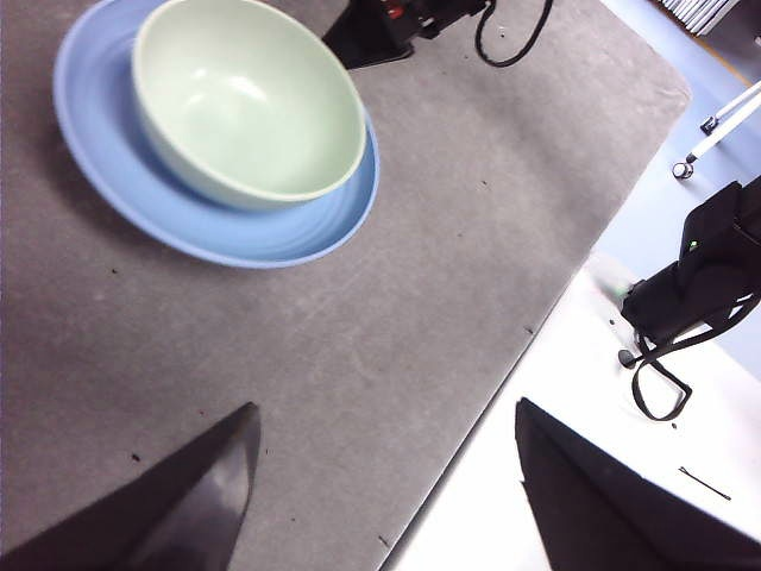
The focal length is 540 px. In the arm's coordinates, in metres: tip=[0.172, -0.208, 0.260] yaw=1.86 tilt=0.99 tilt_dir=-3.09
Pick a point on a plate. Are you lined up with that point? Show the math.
Plate: pixel (285, 226)
Where the gripper would land, going straight down: (252, 560)
Error right in the picture ≈ -0.008 m, after correcting for the viewing angle (in raw pixels, the point is right of the landing spot)
Error up in the picture ≈ 0.225 m
Picture right, in the arm's axes = (cos(yaw), sin(yaw)) = (cos(1.86), sin(1.86)) = (-0.285, 0.958)
Picture up, in the arm's axes = (-sin(yaw), cos(yaw)) = (-0.958, -0.285)
Move = error right × picture right + error up × picture up = -0.008 × (-0.285, 0.958) + 0.225 × (-0.958, -0.285) = (-0.213, -0.072) m
Goal = tip + move = (0.172, -0.208) + (-0.213, -0.072) = (-0.041, -0.280) m
Distance to move = √((-0.213)² + (-0.072)²) = 0.225 m
Lined up (within 0.02 m)? 0.225 ≥ 0.02, so no
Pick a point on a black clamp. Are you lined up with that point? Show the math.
Black clamp: pixel (702, 286)
Where the gripper would land, going straight down: (252, 560)
Error right in the picture ≈ 0.332 m
Error up in the picture ≈ 0.206 m
Picture right, in the arm's axes = (cos(yaw), sin(yaw)) = (cos(1.86), sin(1.86)) = (-0.285, 0.958)
Picture up, in the arm's axes = (-sin(yaw), cos(yaw)) = (-0.958, -0.285)
Move = error right × picture right + error up × picture up = 0.332 × (-0.285, 0.958) + 0.206 × (-0.958, -0.285) = (-0.292, 0.259) m
Goal = tip + move = (0.172, -0.208) + (-0.292, 0.259) = (-0.120, 0.051) m
Distance to move = √((-0.292)² + 0.259²) = 0.390 m
Lined up (within 0.02 m)? 0.390 ≥ 0.02, so no
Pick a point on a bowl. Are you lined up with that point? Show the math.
Bowl: pixel (244, 101)
Where the gripper would land, going straight down: (252, 560)
Error right in the picture ≈ -0.057 m
Error up in the picture ≈ 0.329 m
Picture right, in the arm's axes = (cos(yaw), sin(yaw)) = (cos(1.86), sin(1.86)) = (-0.285, 0.958)
Picture up, in the arm's axes = (-sin(yaw), cos(yaw)) = (-0.958, -0.285)
Move = error right × picture right + error up × picture up = -0.057 × (-0.285, 0.958) + 0.329 × (-0.958, -0.285) = (-0.299, -0.148) m
Goal = tip + move = (0.172, -0.208) + (-0.299, -0.148) = (-0.127, -0.356) m
Distance to move = √((-0.299)² + (-0.148)²) = 0.334 m
Lined up (within 0.02 m)? 0.334 ≥ 0.02, so no
